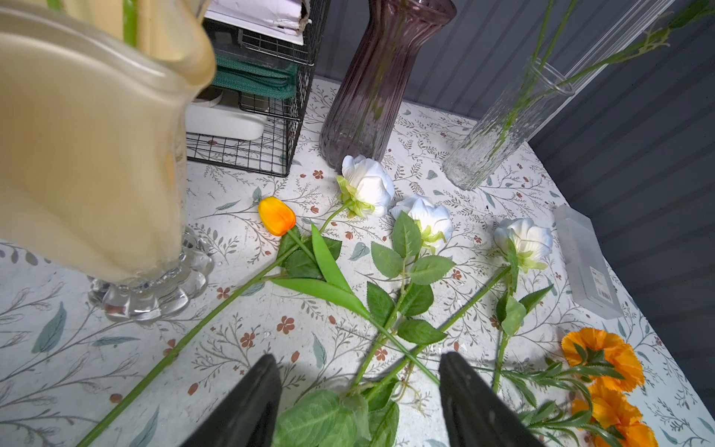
depth check: point (622, 190) vs point (383, 396), which is farther

point (622, 190)

depth from camera for point (634, 178)
[centimeters]

52.0

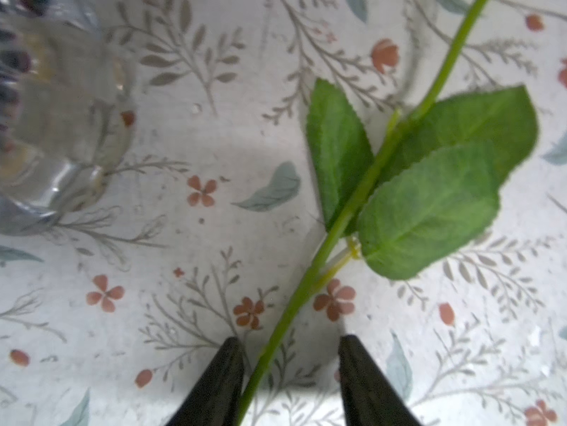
depth from camera for point (217, 105)
[centimeters]

9.2

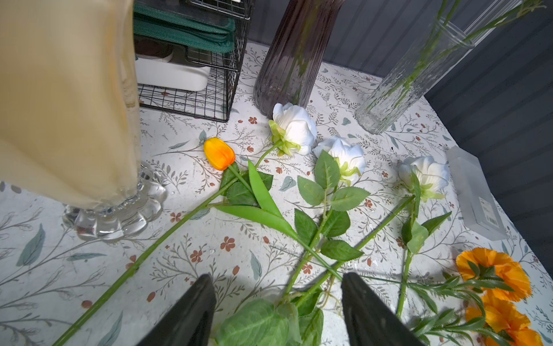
depth from camera for point (352, 159)
[centimeters]

31.1

